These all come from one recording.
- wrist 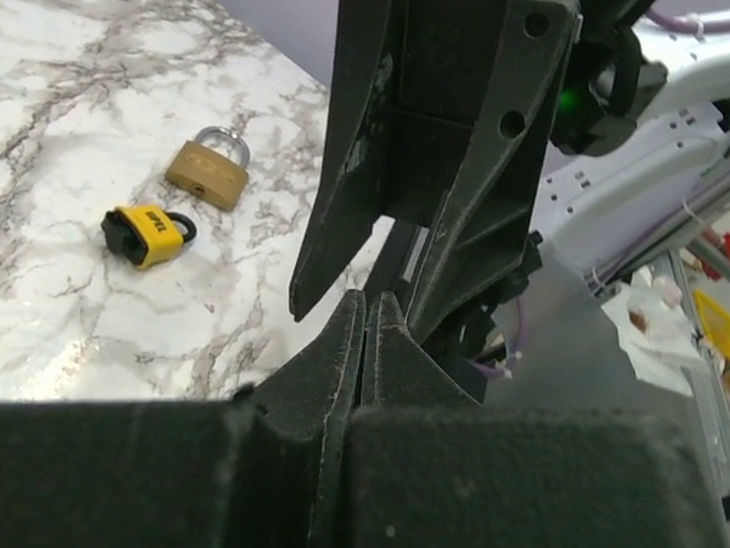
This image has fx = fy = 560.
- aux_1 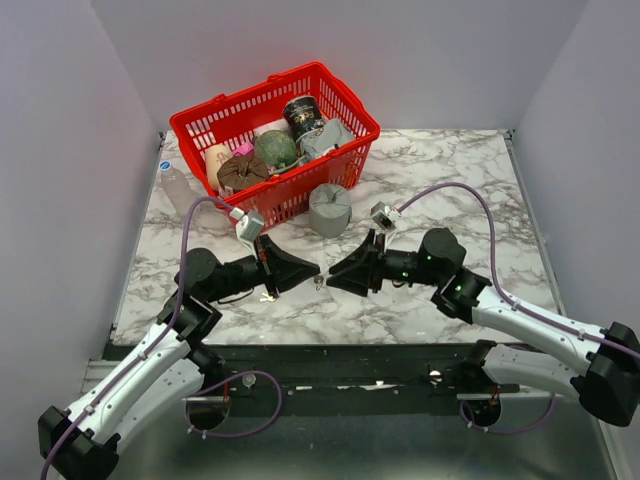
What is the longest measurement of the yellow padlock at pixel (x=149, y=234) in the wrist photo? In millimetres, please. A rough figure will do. Around 71 millimeters.
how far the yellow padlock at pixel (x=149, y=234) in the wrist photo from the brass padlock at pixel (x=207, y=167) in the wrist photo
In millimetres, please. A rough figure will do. Around 115 millimeters.
